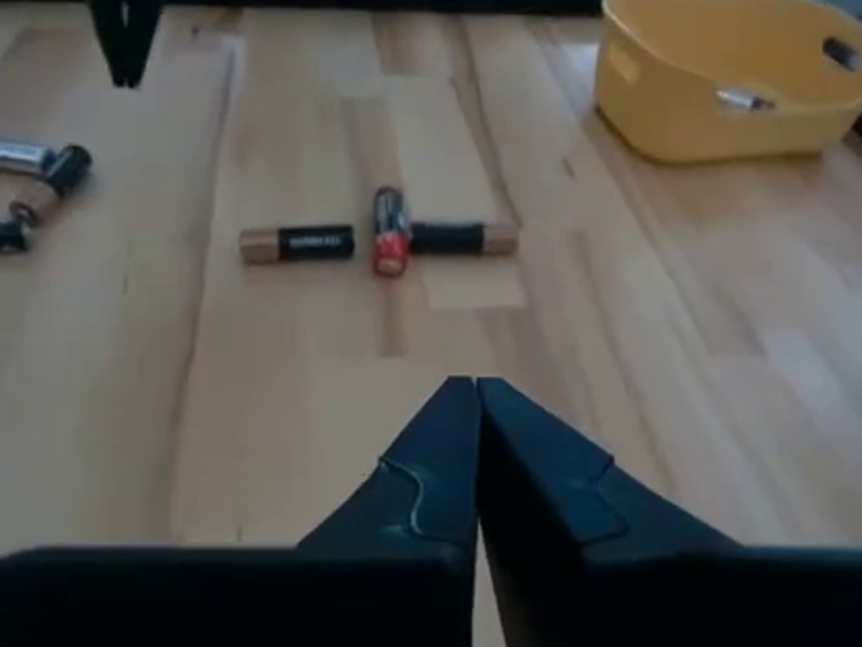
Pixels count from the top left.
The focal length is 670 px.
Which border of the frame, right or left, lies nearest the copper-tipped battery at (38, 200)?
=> Left.
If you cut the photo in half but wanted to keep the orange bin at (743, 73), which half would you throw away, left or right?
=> Left.
